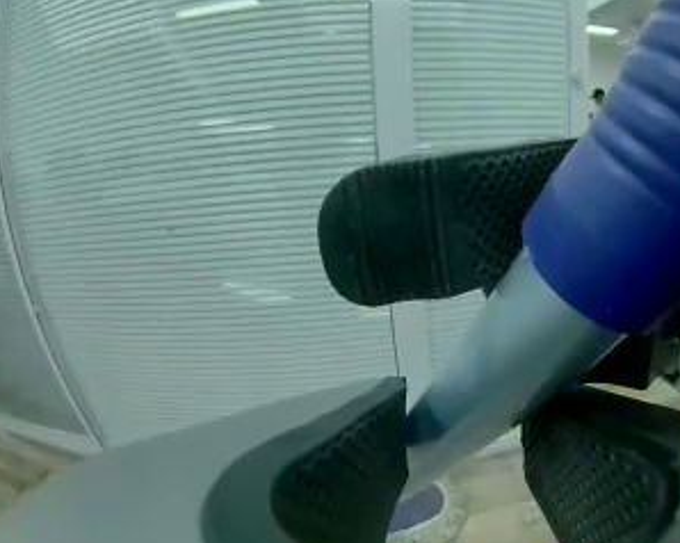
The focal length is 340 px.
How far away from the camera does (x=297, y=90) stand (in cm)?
76.9

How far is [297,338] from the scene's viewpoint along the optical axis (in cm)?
103.0

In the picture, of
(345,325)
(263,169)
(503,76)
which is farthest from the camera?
(345,325)

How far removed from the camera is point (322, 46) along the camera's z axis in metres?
0.721

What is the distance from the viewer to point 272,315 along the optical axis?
3.311 ft

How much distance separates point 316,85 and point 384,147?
0.220 metres

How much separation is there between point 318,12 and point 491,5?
422mm

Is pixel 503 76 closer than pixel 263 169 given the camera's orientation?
Yes

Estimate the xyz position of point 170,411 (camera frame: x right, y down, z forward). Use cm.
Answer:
(-60.8, 49.2, 122.9)

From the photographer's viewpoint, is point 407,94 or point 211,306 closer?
point 407,94

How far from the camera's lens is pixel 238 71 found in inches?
30.38

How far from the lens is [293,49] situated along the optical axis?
2.403ft

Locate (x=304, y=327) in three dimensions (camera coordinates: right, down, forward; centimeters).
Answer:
(-10.0, 15.6, 101.1)

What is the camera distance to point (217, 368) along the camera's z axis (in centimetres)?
111.2

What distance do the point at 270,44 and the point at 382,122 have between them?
1.083ft

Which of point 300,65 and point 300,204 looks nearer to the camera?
point 300,65

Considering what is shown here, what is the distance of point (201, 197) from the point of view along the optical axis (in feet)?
2.964

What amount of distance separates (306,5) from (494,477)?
1.481 metres

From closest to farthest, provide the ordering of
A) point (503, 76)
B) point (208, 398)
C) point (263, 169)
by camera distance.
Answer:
point (503, 76), point (263, 169), point (208, 398)

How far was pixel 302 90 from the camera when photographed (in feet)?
2.518

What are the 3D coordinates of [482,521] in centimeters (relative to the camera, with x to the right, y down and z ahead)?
(36.7, 78.1, 90.1)

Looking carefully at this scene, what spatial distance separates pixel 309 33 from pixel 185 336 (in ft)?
2.967

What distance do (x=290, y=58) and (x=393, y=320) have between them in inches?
28.51
